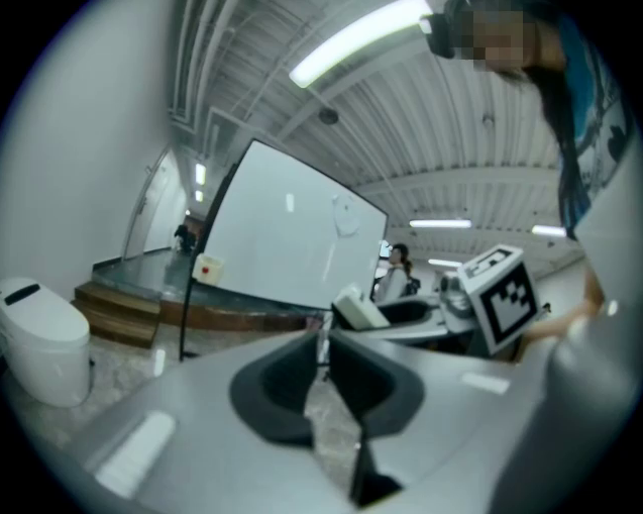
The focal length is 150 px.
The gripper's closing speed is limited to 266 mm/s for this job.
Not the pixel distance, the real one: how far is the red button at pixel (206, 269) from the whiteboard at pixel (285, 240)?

434 mm

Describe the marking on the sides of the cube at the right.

Black-and-white square marker pattern

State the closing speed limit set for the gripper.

The gripper's closing speed limit is 266 mm/s.

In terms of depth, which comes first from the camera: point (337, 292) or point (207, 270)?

Point (207, 270)

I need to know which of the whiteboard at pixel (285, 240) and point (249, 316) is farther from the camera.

Point (249, 316)

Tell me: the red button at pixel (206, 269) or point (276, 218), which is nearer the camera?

The red button at pixel (206, 269)

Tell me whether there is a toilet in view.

Yes, there is a white toilet on the left.

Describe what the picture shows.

A fisheye view from a gripper shows a large room with a whiteboard, a white toilet, wooden steps, a few people and a cube with black-and-white markers.

